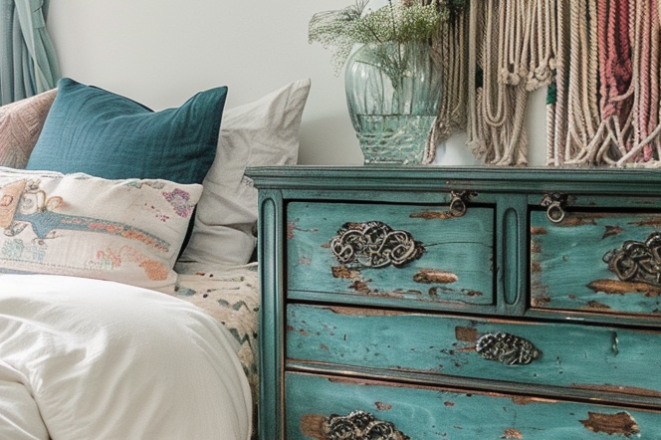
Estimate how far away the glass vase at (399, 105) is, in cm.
200.4
